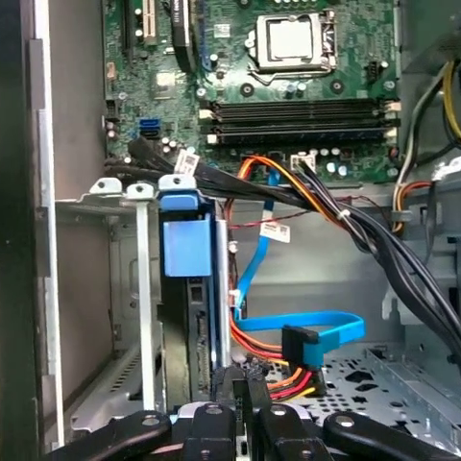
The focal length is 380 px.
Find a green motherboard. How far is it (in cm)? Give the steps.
Location: (181, 103)
Endpoints: (106, 91), (396, 91)
Span in the image = 396 − 106 = 290 px
True span ≈ 24.2 cm
Depth = focal length × true span / span in the image = 380 × 24.2 / 290 = 31.7 cm
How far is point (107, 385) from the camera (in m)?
0.238
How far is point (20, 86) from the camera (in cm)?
16.4
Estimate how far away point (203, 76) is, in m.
0.319
